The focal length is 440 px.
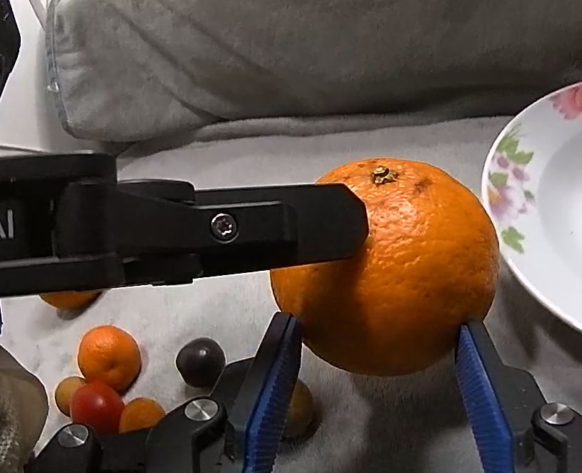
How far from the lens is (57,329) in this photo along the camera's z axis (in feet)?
0.97

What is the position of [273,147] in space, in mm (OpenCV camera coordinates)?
(-14, -69, 342)

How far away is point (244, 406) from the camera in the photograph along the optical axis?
86 mm

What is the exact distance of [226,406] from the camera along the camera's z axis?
8.8cm

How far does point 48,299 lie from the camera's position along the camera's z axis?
0.947ft

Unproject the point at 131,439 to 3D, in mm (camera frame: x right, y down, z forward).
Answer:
(-35, 42, 81)

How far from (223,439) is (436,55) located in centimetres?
24.4

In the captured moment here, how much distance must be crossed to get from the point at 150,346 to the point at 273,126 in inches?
7.99

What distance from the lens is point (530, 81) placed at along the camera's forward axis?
22.9cm

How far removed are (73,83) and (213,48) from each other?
0.621 ft

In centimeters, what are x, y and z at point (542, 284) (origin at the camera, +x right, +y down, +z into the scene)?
(8.6, 1.7, 13.4)

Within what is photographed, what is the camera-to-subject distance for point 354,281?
110 mm

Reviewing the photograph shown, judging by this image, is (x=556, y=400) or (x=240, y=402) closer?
(x=240, y=402)

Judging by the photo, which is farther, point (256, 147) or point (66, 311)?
point (256, 147)

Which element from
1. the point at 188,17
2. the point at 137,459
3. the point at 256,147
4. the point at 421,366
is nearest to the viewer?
the point at 137,459

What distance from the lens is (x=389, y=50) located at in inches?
10.03

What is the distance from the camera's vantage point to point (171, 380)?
0.712ft

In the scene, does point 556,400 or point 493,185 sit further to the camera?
point 493,185

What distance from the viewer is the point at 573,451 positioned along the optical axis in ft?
0.19

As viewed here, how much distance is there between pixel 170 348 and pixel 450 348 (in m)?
0.17

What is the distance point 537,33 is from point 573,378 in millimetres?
188

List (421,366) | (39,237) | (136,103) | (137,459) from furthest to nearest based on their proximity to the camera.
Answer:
1. (136,103)
2. (421,366)
3. (137,459)
4. (39,237)

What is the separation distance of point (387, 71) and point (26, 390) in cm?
26.5
